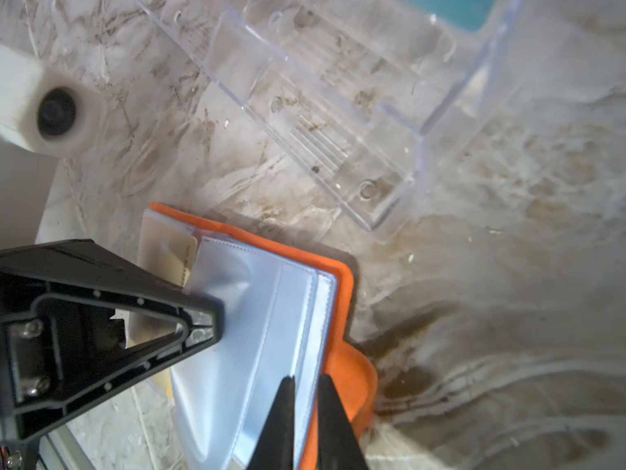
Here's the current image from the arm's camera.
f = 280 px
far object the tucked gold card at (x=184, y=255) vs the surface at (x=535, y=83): the tucked gold card at (x=184, y=255)
